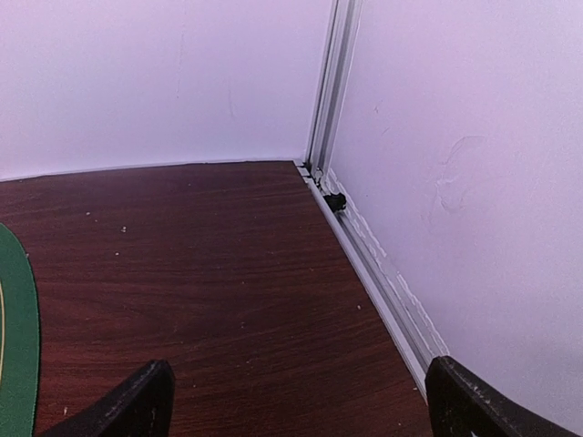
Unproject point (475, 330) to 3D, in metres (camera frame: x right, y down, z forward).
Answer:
(0.152, 0.096, 0.218)

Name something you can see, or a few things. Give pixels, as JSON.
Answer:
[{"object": "metal rail", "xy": [373, 264]}]

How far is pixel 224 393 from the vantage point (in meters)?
0.176

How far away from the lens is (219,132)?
0.424m

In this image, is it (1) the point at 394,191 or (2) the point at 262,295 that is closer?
(2) the point at 262,295

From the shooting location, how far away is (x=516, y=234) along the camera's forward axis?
0.601ft

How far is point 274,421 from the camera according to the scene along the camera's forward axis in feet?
0.544

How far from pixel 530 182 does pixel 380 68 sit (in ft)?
0.743

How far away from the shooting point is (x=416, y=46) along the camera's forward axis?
0.261 meters

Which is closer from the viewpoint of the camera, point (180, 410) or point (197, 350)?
point (180, 410)

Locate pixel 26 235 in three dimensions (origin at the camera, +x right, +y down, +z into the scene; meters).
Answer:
(-0.290, 0.020, 0.245)

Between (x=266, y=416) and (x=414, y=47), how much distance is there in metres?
0.343

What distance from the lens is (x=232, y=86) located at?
38.8 cm

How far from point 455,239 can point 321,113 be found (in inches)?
11.02

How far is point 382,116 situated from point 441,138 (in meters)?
0.102

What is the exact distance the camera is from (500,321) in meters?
0.194

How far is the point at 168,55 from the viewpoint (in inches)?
13.18

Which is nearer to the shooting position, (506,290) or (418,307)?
(506,290)
